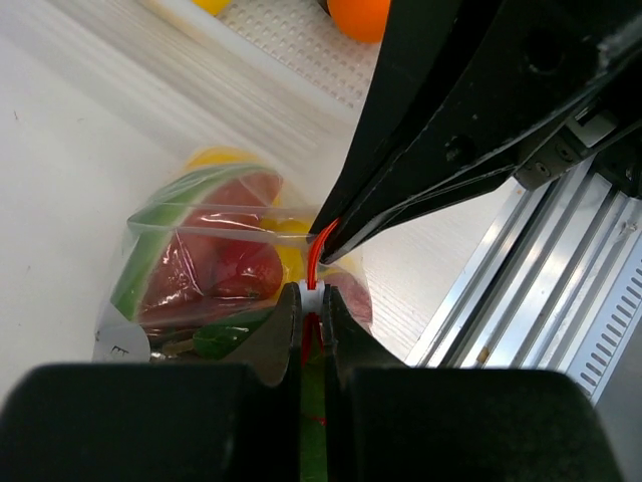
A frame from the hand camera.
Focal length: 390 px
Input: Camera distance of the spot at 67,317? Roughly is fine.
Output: 31 centimetres
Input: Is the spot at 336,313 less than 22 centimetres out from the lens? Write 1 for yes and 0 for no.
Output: 1
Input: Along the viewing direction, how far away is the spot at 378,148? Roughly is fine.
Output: 12 centimetres
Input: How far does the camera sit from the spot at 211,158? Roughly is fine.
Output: 33 centimetres
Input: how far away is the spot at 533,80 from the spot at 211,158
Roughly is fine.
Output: 30 centimetres
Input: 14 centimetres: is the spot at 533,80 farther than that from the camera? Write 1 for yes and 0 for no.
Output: 0
